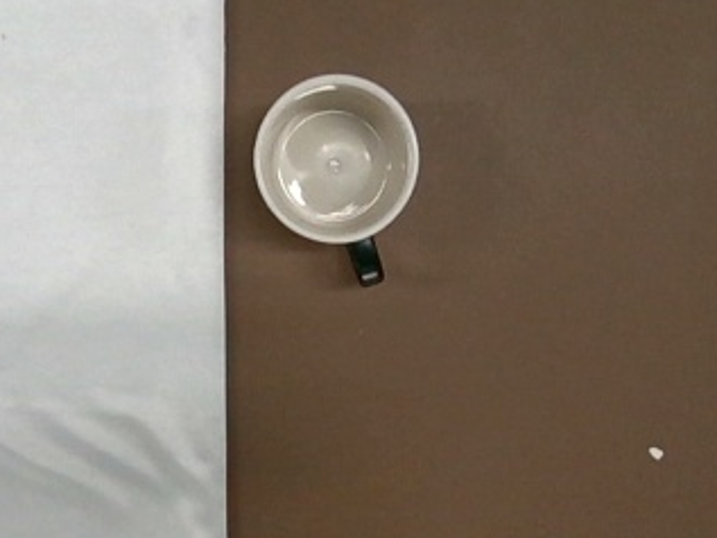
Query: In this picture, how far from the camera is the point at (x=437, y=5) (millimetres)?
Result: 590
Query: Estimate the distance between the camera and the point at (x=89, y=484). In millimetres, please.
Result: 602
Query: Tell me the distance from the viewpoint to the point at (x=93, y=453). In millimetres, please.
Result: 601
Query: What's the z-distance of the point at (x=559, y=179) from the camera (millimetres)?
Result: 600
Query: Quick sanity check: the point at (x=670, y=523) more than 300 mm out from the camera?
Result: Yes.
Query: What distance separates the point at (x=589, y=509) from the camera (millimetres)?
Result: 616
